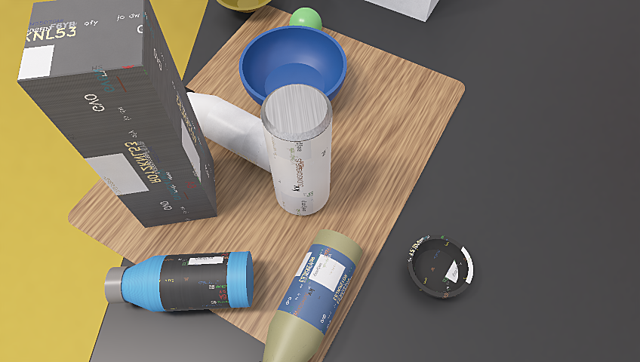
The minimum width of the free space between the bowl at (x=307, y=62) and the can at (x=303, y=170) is 5 cm.
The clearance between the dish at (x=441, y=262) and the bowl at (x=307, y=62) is 17 cm.
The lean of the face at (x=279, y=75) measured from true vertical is 90°.
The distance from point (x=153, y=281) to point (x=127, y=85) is 16 cm.
